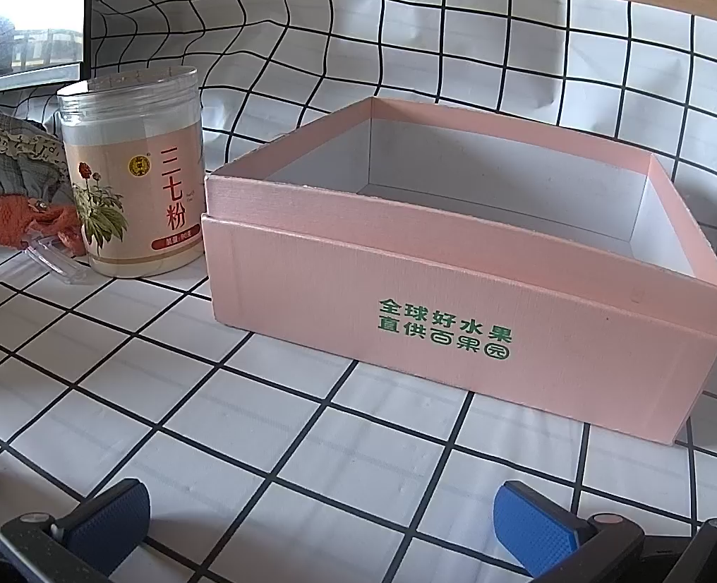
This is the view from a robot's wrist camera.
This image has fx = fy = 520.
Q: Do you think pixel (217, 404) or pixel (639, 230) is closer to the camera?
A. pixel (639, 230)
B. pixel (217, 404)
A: B. pixel (217, 404)
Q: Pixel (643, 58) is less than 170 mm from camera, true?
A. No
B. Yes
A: A. No
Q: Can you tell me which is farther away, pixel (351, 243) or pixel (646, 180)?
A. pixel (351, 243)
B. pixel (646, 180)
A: B. pixel (646, 180)
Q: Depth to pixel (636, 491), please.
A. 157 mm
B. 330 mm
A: A. 157 mm
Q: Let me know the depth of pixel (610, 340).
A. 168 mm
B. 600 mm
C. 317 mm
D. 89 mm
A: A. 168 mm
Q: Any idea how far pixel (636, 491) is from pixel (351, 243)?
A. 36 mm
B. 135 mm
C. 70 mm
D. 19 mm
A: B. 135 mm
